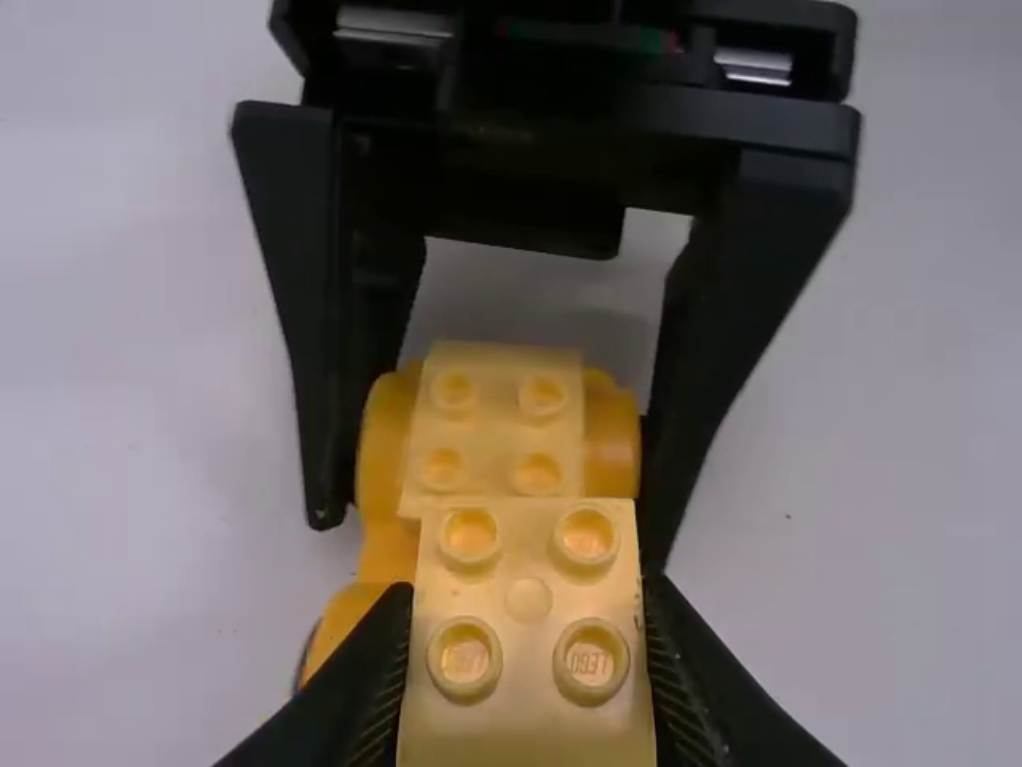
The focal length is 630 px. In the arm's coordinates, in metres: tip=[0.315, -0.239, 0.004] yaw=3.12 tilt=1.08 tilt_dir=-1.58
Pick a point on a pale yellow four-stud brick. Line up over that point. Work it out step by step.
Pale yellow four-stud brick: at (527, 611)
Where the gripper would land: (527, 615)
Gap right in the picture ≈ 0.000 m
Gap up in the picture ≈ -0.002 m
Picture right, in the arm's axes = (cos(yaw), sin(yaw)) = (cos(3.12), sin(3.12)) = (-1.000, 0.022)
Picture up, in the arm's axes = (-sin(yaw), cos(yaw)) = (-0.022, -1.000)
Move = gap right × picture right + gap up × picture up = 0.000 × (-1.000, 0.022) + (-0.002) × (-0.022, -1.000) = (0.000, 0.002) m
Goal = tip + move = (0.315, -0.239) + (0.000, 0.002) = (0.315, -0.237) m
Length of the move = √(0.000² + 0.002²) = 0.002 m
Lined up to begin with (within 0.02 m)? 0.002 < 0.02, so yes
